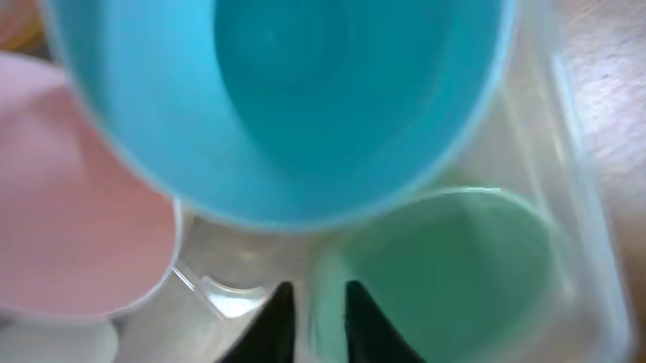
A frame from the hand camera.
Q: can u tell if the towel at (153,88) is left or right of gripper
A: not visible
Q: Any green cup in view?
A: yes
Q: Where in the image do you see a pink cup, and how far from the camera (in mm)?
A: (70,222), 96 mm
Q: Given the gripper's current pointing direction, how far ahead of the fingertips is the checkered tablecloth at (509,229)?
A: not in this picture
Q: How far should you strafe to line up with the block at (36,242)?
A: no block visible
